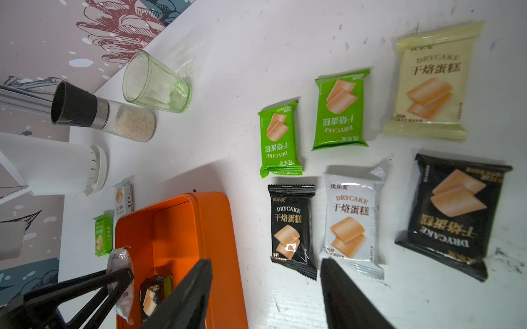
(1) Along the gripper's pointing direction, would the orange tray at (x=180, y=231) lie beyond a 80 mm advance? (Y/N)
Solution: Y.
(2) Side of the green cookie packet at (x=341, y=89) with respect to the end effector: left or right?
Solution: right
(3) what's the forward distance to the black cookie packet at (x=456, y=199) from the fingertips along the gripper's pointing direction
(Unit: mm) Number only.
Solution: 51
(4) side-to-side offset of the pale yellow packet at (x=434, y=54) from fingertips
(Unit: mm)
Solution: 142 right
